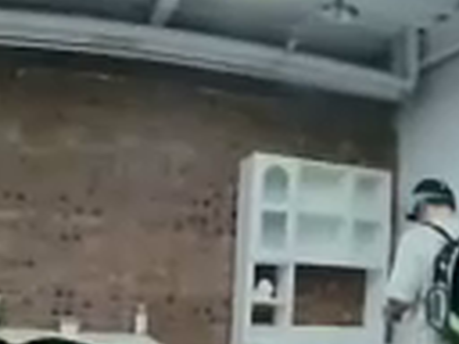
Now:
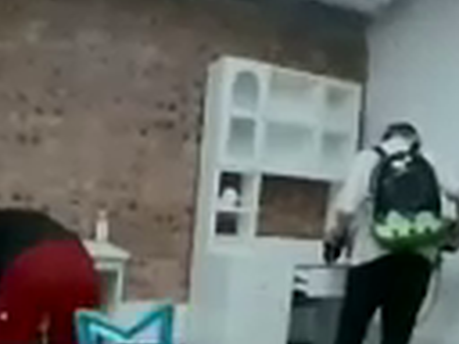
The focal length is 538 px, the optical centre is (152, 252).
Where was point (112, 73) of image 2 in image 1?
[148, 173]
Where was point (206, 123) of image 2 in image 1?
[239, 217]
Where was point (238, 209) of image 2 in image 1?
[274, 300]
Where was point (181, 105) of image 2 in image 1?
[214, 201]
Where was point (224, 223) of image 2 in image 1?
[260, 314]
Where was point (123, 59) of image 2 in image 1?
[158, 159]
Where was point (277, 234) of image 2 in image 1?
[314, 323]
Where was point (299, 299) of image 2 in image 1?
out of view
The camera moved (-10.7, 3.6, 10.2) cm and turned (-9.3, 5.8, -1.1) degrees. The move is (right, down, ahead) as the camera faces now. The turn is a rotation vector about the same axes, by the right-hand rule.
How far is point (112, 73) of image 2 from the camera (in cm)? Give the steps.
Match in image 1: (148, 173)
Lens distortion: too large to triangulate
Estimated depth ~ 309.5 cm
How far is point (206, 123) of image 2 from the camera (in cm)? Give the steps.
Match in image 1: (239, 217)
Lens distortion: small
Without the rotation = (239, 217) rotated by (9.3, -5.8, 1.1) degrees = (187, 130)
Parallax in x = 187 - 206 = -19 px
Pixels from centre = 187 - 152 = 35 px
Depth = (focal length * move right - pixels from centre * move ahead) / parallax = (538 * (-10.7) - 35 * 10.2) / (-19) = (-5756.6 - 357) / (-19) = -6113.6 / (-19) = 321.8 cm
